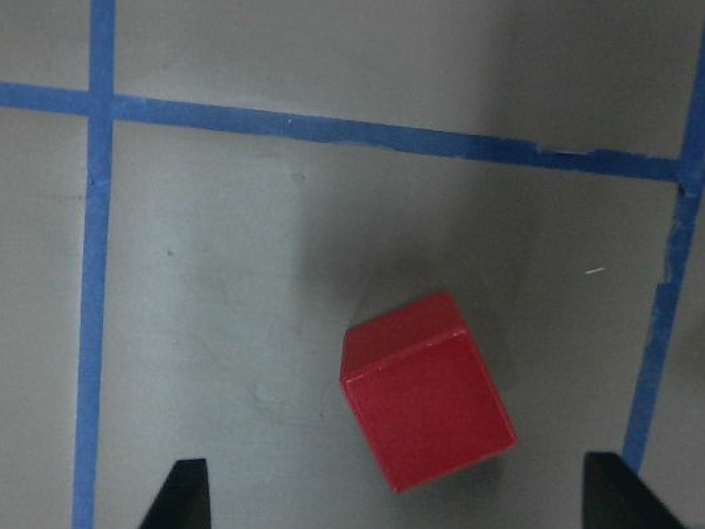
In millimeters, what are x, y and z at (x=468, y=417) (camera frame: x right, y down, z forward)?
(40, 53, 214)

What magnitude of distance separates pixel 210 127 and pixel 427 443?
0.479 feet

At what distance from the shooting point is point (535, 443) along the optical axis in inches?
10.68

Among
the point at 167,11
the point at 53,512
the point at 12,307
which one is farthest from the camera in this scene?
the point at 53,512

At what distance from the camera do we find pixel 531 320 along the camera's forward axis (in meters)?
0.259

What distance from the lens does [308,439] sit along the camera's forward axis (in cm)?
27.3

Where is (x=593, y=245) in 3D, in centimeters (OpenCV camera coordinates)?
(9.8, -0.8, 25.1)

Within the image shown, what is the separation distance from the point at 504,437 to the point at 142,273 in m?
0.158

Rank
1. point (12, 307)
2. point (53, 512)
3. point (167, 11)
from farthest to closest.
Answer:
1. point (53, 512)
2. point (12, 307)
3. point (167, 11)

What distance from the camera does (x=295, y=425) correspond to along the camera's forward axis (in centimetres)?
27.1

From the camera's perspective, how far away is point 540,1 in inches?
9.11

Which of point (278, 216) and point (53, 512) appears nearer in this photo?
point (278, 216)

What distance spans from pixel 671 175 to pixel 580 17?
7.2cm

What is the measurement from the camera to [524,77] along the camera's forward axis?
23.7cm

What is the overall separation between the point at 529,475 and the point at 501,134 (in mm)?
150

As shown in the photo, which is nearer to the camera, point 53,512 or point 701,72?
point 701,72

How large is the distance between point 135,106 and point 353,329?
12.7cm

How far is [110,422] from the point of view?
0.272 m

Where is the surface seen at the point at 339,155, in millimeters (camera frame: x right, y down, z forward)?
(-5, -44, 245)

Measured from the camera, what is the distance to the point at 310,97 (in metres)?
0.240

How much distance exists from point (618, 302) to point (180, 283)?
0.183 metres

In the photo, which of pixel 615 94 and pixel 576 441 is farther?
pixel 576 441

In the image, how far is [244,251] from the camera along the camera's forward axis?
25.4 cm
